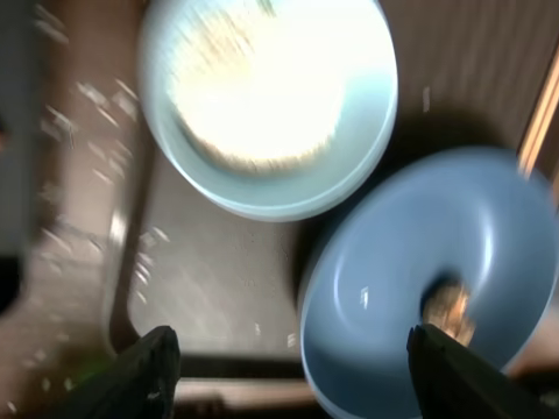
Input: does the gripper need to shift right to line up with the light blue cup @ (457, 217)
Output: yes
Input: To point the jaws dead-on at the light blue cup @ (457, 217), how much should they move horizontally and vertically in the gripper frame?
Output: right by 12.2cm, down by 5.7cm
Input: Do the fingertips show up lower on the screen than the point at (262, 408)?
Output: no
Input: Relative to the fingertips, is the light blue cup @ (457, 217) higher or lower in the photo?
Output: higher
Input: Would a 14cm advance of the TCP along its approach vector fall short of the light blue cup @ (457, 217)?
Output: yes
